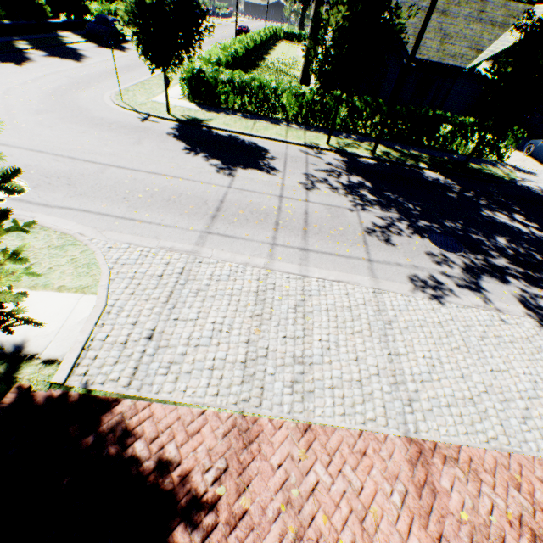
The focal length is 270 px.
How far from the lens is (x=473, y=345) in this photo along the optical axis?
5.86 m

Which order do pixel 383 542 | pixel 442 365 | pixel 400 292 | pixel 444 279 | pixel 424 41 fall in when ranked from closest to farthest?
pixel 383 542, pixel 442 365, pixel 400 292, pixel 444 279, pixel 424 41

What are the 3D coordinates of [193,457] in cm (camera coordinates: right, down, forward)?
(-107, 253, 369)

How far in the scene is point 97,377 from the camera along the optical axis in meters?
4.32

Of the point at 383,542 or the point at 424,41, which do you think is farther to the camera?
the point at 424,41

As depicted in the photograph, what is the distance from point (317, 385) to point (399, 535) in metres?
2.04

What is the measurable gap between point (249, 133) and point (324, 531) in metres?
14.0

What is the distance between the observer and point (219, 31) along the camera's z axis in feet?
159

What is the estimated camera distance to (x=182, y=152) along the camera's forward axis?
422 inches

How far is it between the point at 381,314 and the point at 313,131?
12397mm

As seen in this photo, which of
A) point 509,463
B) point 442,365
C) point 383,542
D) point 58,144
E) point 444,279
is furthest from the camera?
point 58,144

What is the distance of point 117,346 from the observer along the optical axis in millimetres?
4707

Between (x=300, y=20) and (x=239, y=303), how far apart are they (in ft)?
299

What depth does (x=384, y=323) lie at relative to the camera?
5918 mm

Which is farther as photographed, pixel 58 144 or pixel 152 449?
pixel 58 144

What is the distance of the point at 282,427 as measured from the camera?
4.21 meters

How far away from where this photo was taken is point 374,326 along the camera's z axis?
5816 millimetres

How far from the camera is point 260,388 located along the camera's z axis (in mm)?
4582

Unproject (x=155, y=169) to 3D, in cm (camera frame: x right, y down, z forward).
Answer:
(-401, -354, 940)

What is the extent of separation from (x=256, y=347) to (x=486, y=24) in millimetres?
31813

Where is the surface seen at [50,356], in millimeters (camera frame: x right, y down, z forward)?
(-3552, 1370, 4363)

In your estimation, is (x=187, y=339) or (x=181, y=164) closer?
(x=187, y=339)

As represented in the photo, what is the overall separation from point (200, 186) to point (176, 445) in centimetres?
751
